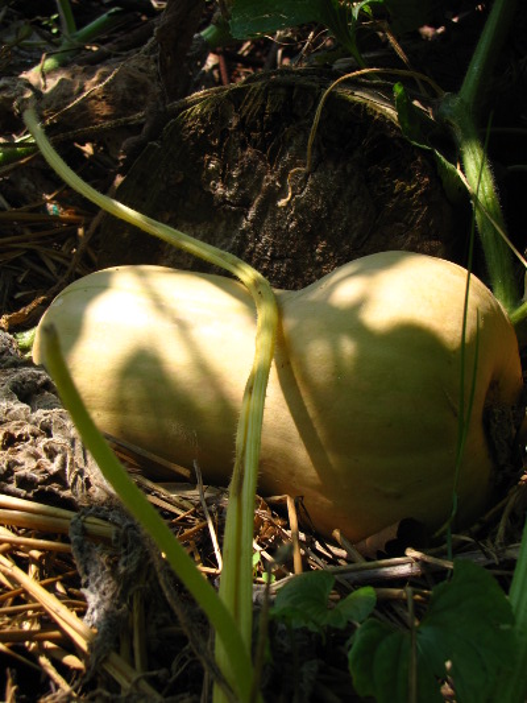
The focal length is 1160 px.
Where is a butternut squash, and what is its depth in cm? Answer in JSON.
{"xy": [318, 383], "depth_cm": 52.7}
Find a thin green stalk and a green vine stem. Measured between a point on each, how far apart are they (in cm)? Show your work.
Thin green stalk: pixel (81, 38), depth: about 82.9 cm
Green vine stem: pixel (484, 201), depth: about 59.7 cm
Gap across the image: about 28.4 cm
Depth gap = 82.9 - 59.7 = 23.2 cm
Total distance = sqrt(gap across the image^2 + depth gap^2) = sqrt(28.4^2 + 23.2^2) = 36.7 cm
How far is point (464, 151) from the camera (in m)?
0.612
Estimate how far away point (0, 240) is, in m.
0.714
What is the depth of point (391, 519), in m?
0.521
